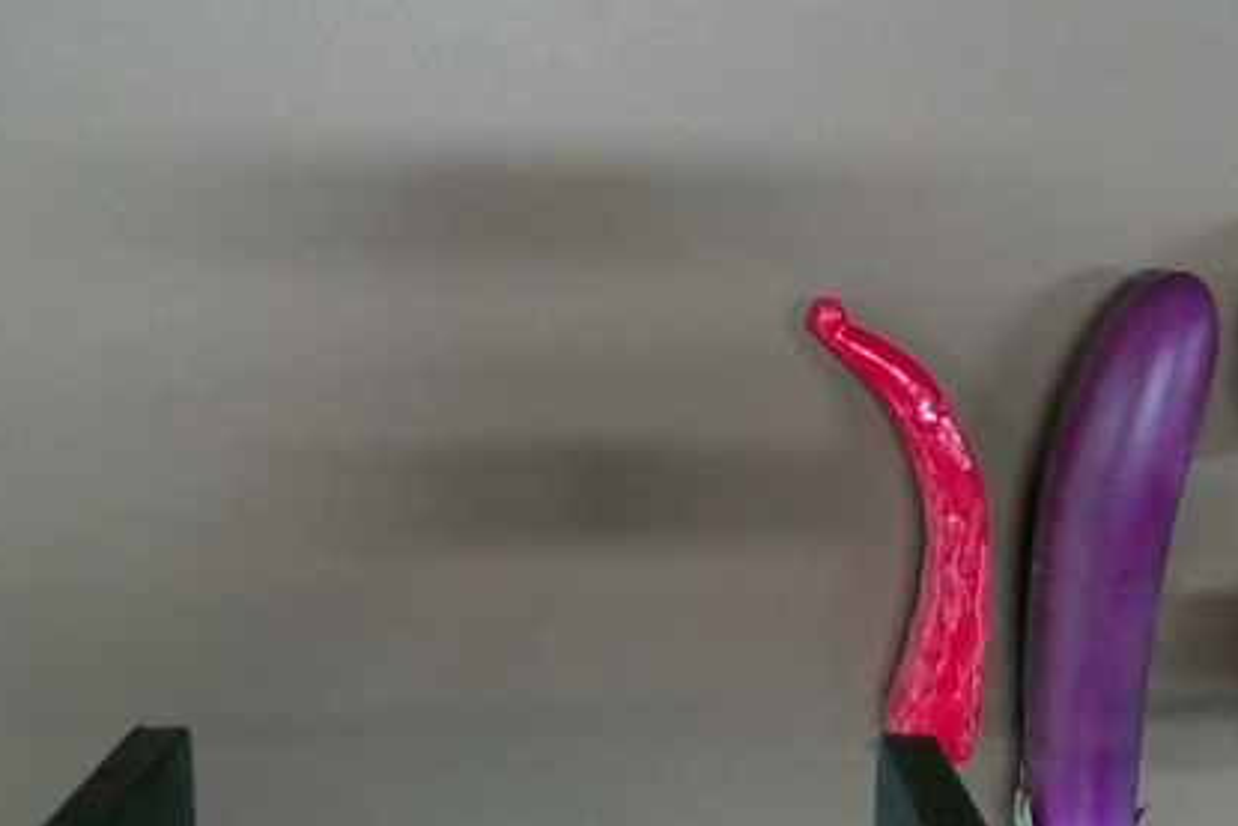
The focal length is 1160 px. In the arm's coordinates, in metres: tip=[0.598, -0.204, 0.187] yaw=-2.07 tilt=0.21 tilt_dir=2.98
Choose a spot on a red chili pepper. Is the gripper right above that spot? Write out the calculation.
Red chili pepper: pixel (944, 663)
Spot straight below the gripper: (529, 346)
Error right in the image ≈ 0.126 m
Error up in the image ≈ -0.103 m
Image right, in the arm's axes = (cos(yaw), sin(yaw)) = (cos(-2.07), sin(-2.07)) = (-0.479, -0.878)
Image up, in the arm's axes = (-sin(yaw), cos(yaw)) = (0.878, -0.479)
Move = error right * image right + error up * image up = 0.126 * (-0.479, -0.878) + (-0.103) * (0.878, -0.479) = (-0.151, -0.061) m
New position = tip + move = (0.598, -0.204) + (-0.151, -0.061) = (0.447, -0.265) m
Length of the move = sqrt((-0.151)^2 + (-0.061)^2) = 0.163 m
Lined up (within 0.02 m)? 0.163 >= 0.02, so no
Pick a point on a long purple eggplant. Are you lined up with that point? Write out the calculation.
Long purple eggplant: pixel (1123, 448)
Spot straight below the gripper: (529, 346)
Error right in the image ≈ 0.172 m
Error up in the image ≈ -0.029 m
Image right, in the arm's axes = (cos(yaw), sin(yaw)) = (cos(-2.07), sin(-2.07)) = (-0.479, -0.878)
Image up, in the arm's axes = (-sin(yaw), cos(yaw)) = (0.878, -0.479)
Move = error right * image right + error up * image up = 0.172 * (-0.479, -0.878) + (-0.029) * (0.878, -0.479) = (-0.108, -0.137) m
New position = tip + move = (0.598, -0.204) + (-0.108, -0.137) = (0.490, -0.341) m
Length of the move = sqrt((-0.108)^2 + (-0.137)^2) = 0.174 m
Lined up (within 0.02 m)? 0.174 >= 0.02, so no
